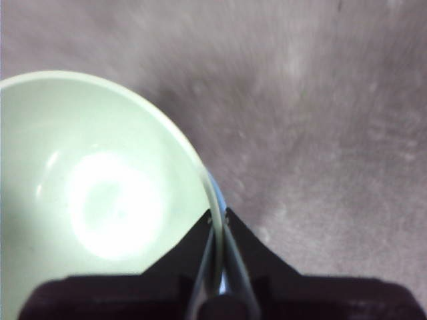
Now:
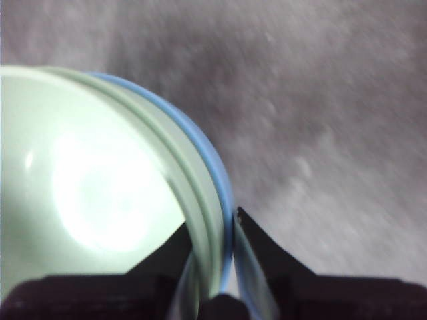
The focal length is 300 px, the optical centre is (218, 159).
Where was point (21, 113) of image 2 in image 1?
[50, 178]
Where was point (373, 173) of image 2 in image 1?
[316, 240]
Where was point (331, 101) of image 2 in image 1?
[286, 184]
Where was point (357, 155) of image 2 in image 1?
[304, 225]
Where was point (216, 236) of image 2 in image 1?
moved
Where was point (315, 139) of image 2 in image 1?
[274, 211]
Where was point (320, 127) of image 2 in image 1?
[278, 203]
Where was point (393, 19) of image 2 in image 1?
[327, 132]
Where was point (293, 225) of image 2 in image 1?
hidden
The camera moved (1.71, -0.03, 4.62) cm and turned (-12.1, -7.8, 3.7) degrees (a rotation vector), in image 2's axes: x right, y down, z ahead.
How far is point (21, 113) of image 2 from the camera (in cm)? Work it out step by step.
Match in image 1: (50, 178)
Lens distortion: small
Without the rotation = (50, 178) rotated by (12.1, 7.8, -3.7) degrees = (99, 124)
Parallax in x = 99 - 21 = 78 px
Pixels from centre = 99 - 218 = -119 px
Depth = (focal length × move right - pixels from centre × move ahead) / parallax = (300 × 1.71 - (-119) × 4.62) / 78 = (513 - (-549.78)) / 78 = 1062.78 / 78 = 13.6 cm
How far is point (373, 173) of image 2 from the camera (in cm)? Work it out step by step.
Match in image 1: (316, 240)
Lens distortion: small
Without the rotation = (316, 240) rotated by (12.1, 7.8, -3.7) degrees = (363, 169)
Parallax in x = 363 - 373 = -10 px
Pixels from centre = 363 - 218 = 145 px
Depth = (focal length × move right - pixels from centre × move ahead) / parallax = (300 × 1.71 - 145 × 4.62) / (-10) = (513 - 669.9) / (-10) = -156.9 / (-10) = 15.7 cm
